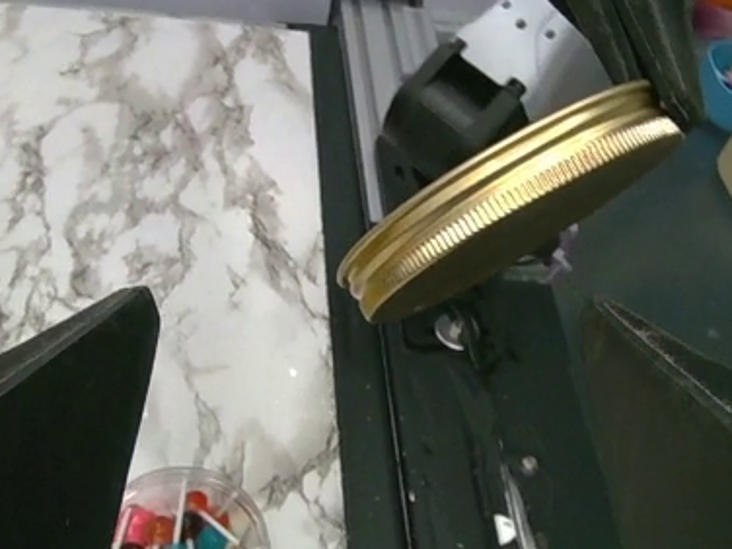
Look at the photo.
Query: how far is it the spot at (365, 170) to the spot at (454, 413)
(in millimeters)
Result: approx 213 millimeters
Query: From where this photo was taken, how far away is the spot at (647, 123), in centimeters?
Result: Looks like 14.2 centimeters.
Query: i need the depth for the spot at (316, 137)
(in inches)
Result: Roughly 24.2 inches from the viewpoint.
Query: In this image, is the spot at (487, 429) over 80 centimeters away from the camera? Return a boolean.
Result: false
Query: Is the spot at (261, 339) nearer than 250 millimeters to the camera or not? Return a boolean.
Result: false
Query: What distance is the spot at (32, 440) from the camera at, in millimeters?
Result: Estimated at 103 millimeters.
